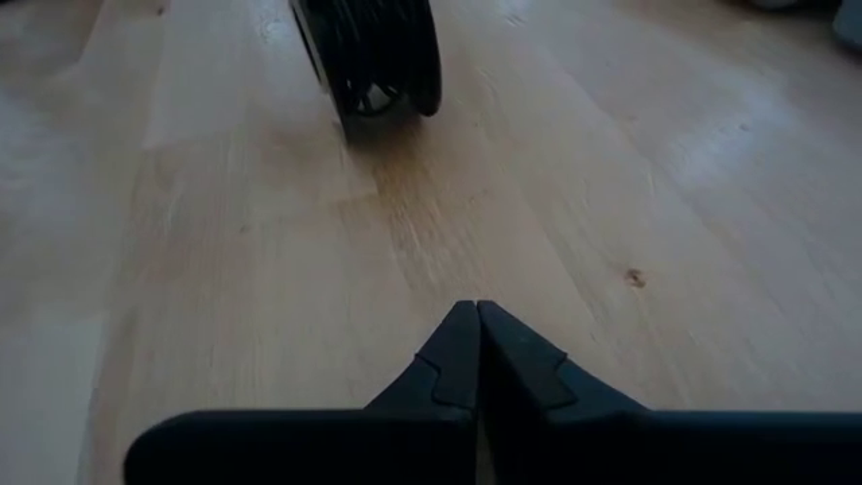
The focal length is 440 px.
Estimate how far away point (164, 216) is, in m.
0.151
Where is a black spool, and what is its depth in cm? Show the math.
Pixel: (369, 38)
Opposite edges: (314, 64), (437, 47)
Size in the image = √((437 − 314)² + (64 − 47)²) = 124 px
Real size ≈ 4.0 cm
Depth = focal length × real size ÷ size in the image = 440 × 4.0 ÷ 124 = 14.2 cm
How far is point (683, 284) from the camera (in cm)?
11.5
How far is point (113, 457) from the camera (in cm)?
10.3
